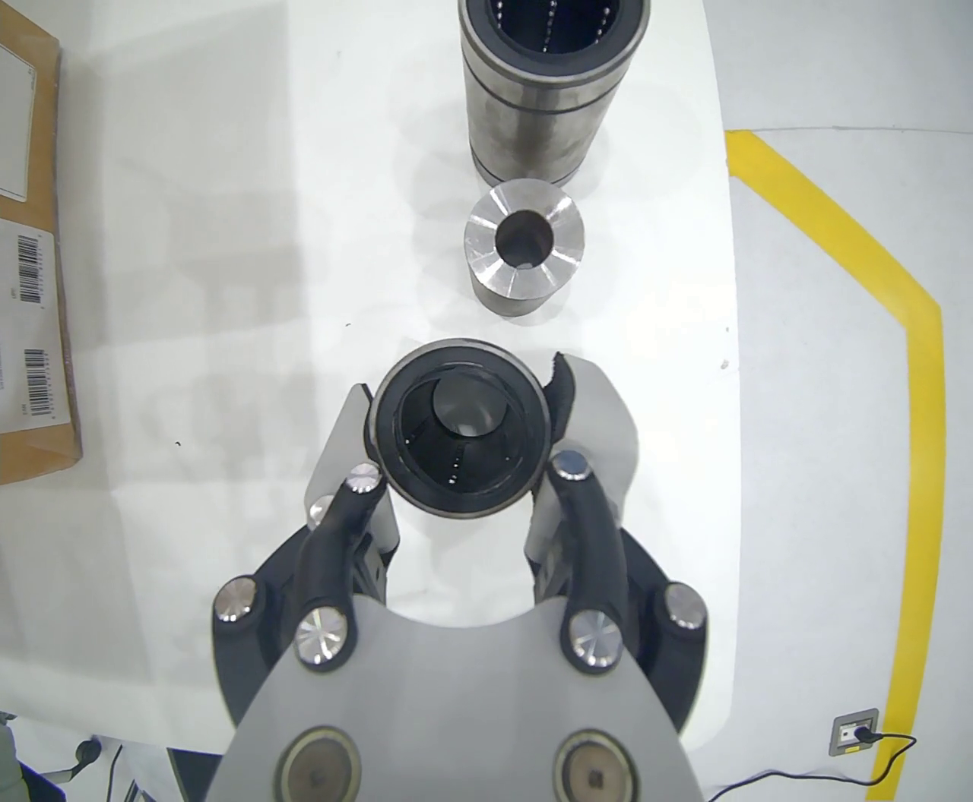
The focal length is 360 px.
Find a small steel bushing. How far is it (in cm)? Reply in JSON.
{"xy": [524, 254], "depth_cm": 11.9}
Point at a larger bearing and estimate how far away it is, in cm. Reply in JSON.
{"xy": [550, 83], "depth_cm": 9.0}
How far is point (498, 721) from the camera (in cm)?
4.8
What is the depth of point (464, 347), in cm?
9.9
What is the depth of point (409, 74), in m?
0.16
